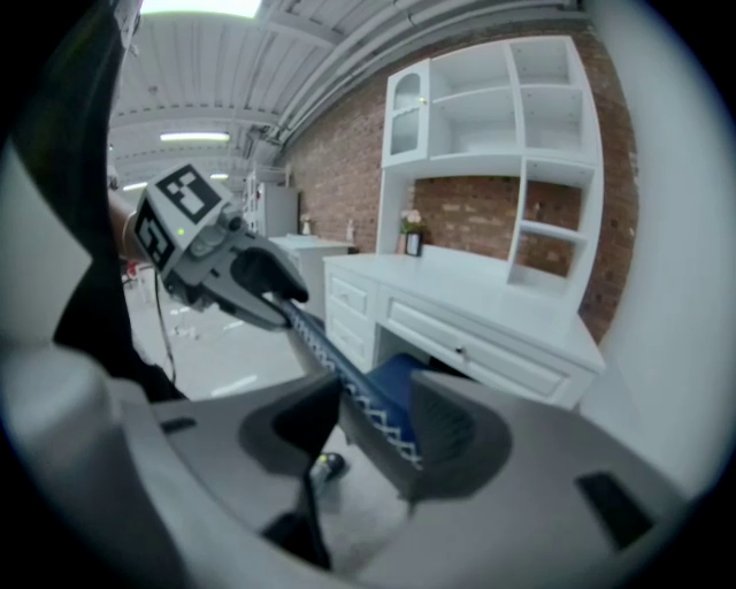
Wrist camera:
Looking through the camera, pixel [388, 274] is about 0.617 m away.
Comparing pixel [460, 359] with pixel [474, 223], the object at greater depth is pixel [474, 223].
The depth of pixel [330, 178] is 1.767 m.
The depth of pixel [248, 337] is 1.232 m.
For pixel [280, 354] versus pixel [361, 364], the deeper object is pixel [280, 354].
